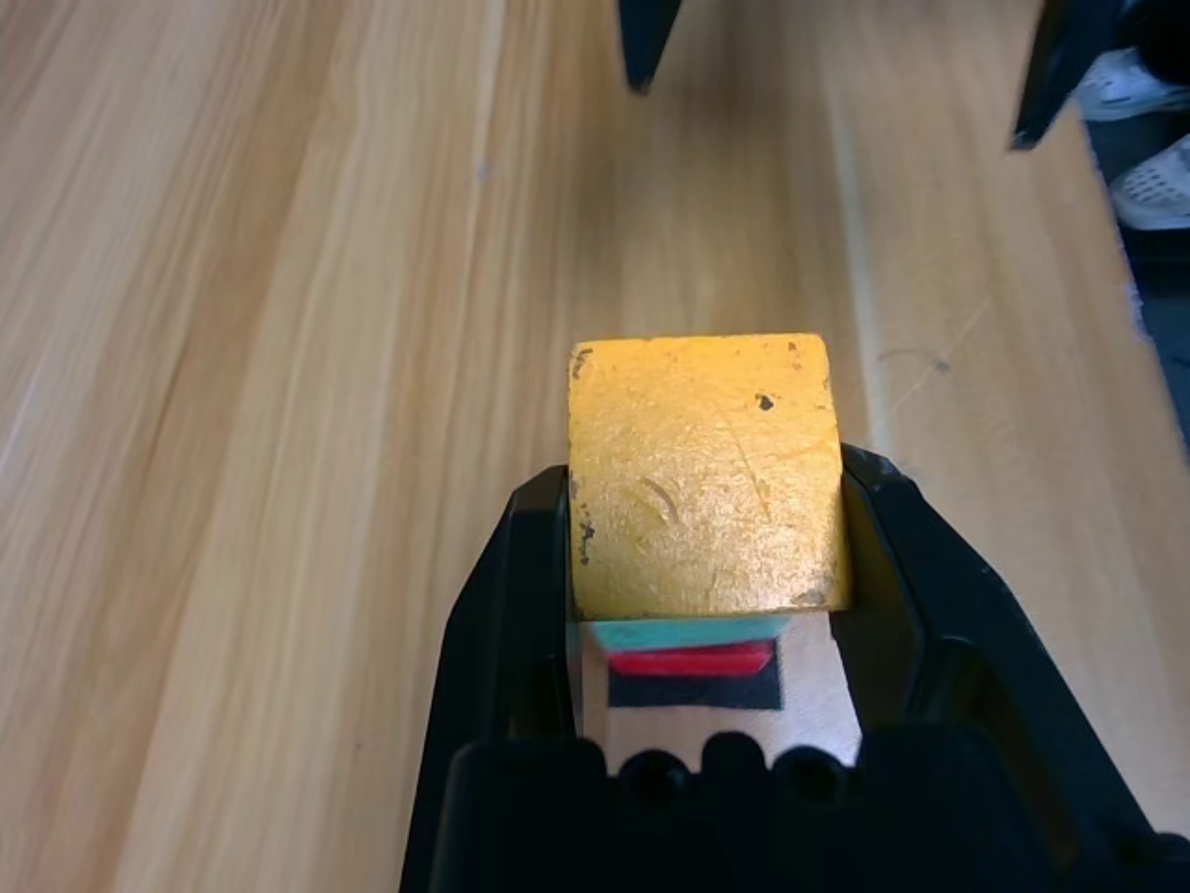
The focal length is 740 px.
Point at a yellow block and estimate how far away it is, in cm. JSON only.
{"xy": [703, 438], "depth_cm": 10.2}
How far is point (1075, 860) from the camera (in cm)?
5.9
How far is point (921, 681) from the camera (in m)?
0.08
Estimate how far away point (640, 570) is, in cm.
9.8
